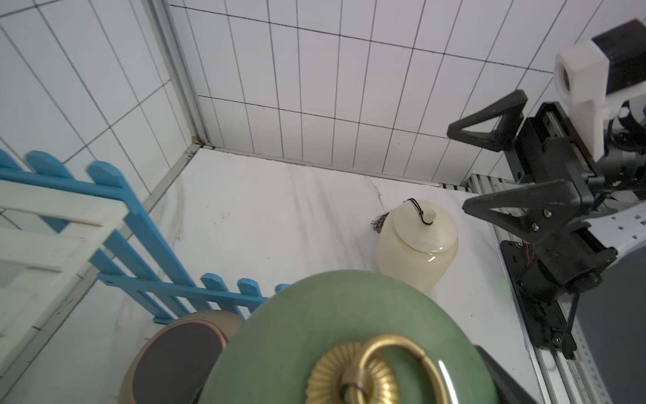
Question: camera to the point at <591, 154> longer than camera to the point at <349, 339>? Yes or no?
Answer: yes

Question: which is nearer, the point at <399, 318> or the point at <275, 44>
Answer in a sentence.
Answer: Between the point at <275, 44> and the point at <399, 318>, the nearer to the camera turns out to be the point at <399, 318>.

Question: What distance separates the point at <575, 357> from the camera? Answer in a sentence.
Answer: From where the picture was taken, the point at <575, 357> is about 37.3 cm away.

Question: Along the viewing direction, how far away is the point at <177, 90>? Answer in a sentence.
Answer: The point at <177, 90> appears at a camera distance of 59.0 cm.

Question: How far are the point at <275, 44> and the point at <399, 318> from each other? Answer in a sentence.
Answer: Measured in 3D, the distance from the point at <275, 44> to the point at <399, 318> is 54.1 cm.

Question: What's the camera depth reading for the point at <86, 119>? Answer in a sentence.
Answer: From the lens, the point at <86, 119> is about 44.4 cm away.

